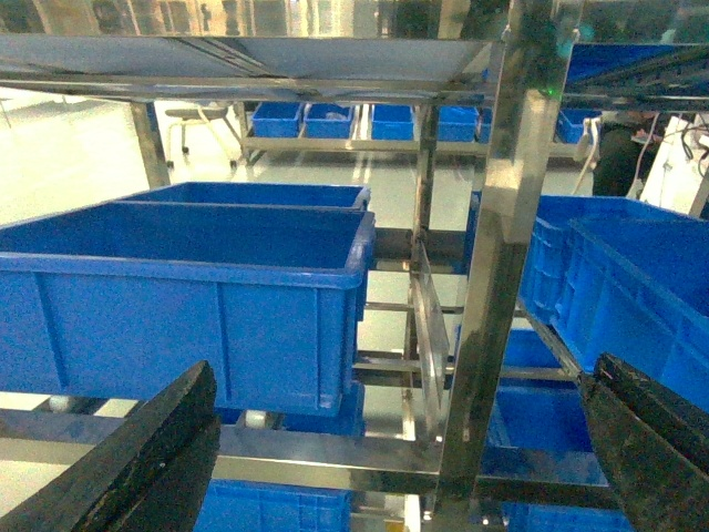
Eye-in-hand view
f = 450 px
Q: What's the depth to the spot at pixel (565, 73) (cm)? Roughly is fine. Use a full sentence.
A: The distance from the camera to the spot at pixel (565, 73) is 25 centimetres.
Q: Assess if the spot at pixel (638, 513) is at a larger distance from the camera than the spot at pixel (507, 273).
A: no
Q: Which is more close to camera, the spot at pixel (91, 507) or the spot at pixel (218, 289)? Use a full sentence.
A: Depth-wise, of the spot at pixel (91, 507) and the spot at pixel (218, 289), the nearer is the spot at pixel (91, 507).
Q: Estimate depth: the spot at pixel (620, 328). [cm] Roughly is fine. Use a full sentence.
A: From the lens, the spot at pixel (620, 328) is about 49 centimetres away.
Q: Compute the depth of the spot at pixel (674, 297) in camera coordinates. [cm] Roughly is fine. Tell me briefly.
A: The spot at pixel (674, 297) sits 40 centimetres from the camera.
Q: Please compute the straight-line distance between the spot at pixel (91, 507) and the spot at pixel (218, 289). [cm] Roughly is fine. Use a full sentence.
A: The distance from the spot at pixel (91, 507) to the spot at pixel (218, 289) is 39 centimetres.
